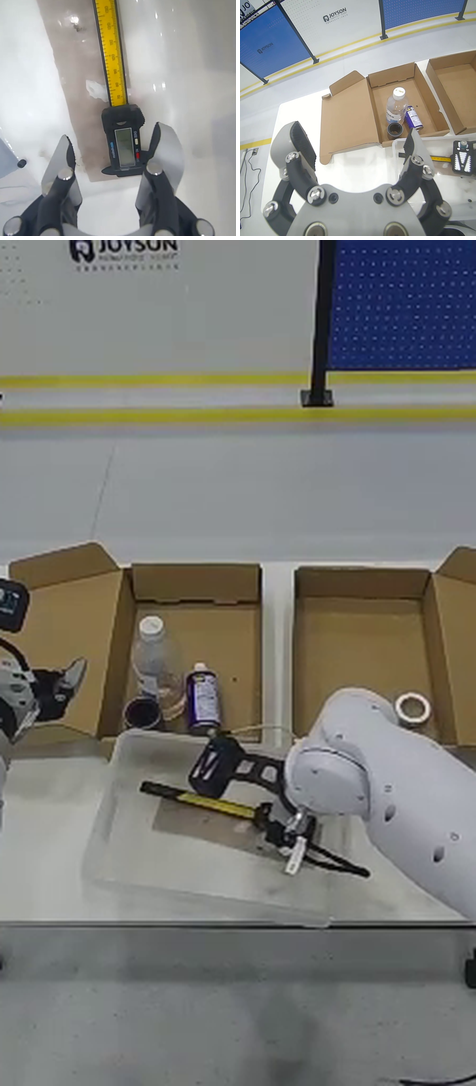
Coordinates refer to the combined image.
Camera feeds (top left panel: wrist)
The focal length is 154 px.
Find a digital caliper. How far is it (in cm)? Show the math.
Location: (123, 145)
Edges: (116, 5), (127, 176)
Size in the image = √((127 − 116)² + (176 − 5)²) = 171 px
Actual size ≈ 13.0 cm
Depth = focal length × actual size / size in the image = 154 × 13.0 / 171 = 11.7 cm
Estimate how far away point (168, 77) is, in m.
0.12
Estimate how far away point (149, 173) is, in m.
0.09
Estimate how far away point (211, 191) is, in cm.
18.2
